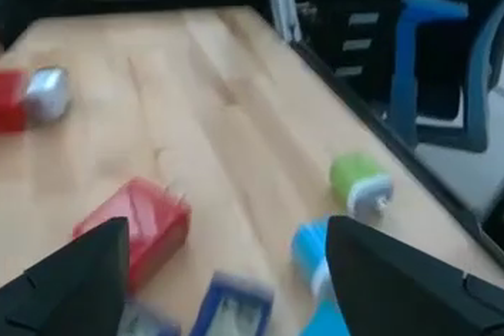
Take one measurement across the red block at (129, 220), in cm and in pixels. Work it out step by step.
Physical span ≈ 4.8 cm
Endpoints: (109, 199), (167, 258)
Span in pixels = √((167 − 109)² + (258 − 199)²) = 83 px
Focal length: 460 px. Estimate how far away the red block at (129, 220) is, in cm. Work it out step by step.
Distance from the camera = focal length × physical span ÷ span in pixels = 460 × 4.8 ÷ 83 = 26.6 cm
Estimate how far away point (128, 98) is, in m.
0.412
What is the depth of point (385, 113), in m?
1.082
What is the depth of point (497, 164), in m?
1.635
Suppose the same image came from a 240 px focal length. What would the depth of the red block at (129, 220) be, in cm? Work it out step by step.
Distance from the camera = focal length × physical span ÷ span in pixels = 240 × 4.8 ÷ 83 = 13.9 cm
